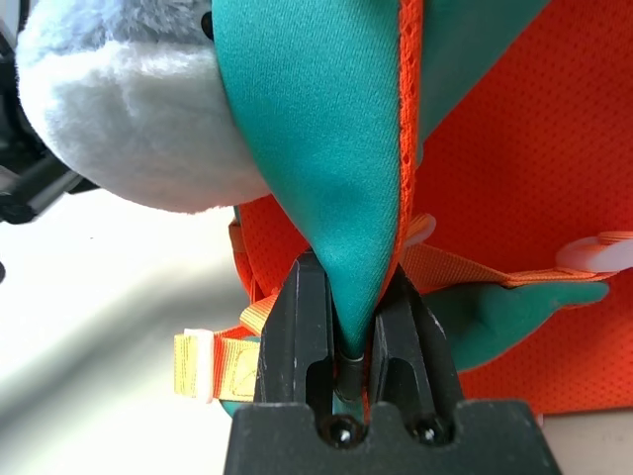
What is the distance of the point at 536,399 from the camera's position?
161mm

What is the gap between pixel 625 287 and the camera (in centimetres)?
15.2

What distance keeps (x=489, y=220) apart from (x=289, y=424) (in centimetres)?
13.9

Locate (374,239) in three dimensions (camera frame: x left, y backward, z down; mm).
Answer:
(-14, -89, 1)

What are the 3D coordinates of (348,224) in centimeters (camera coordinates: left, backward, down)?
(-0.9, -9.2, -0.3)

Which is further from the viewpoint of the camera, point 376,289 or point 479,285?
point 479,285

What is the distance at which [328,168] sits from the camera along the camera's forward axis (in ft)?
0.294

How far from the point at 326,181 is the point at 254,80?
0.028 meters

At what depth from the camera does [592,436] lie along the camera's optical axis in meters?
0.169

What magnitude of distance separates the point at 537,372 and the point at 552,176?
0.262ft

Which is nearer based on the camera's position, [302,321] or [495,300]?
[302,321]

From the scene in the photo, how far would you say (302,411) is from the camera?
0.202ft

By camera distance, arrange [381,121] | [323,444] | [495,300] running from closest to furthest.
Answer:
[323,444], [381,121], [495,300]

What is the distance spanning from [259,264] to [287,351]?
92mm

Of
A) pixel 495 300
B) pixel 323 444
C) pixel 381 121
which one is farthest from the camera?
pixel 495 300

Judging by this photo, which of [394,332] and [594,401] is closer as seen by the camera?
[394,332]

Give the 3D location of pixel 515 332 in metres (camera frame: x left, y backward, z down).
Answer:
(-0.072, -0.136, 0.033)

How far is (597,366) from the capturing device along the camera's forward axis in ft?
0.520

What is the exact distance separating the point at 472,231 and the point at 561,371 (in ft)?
0.217

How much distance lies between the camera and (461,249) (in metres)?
0.172

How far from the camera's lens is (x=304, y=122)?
8.7cm

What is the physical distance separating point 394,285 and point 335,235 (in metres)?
0.020

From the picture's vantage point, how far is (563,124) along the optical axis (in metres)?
0.149
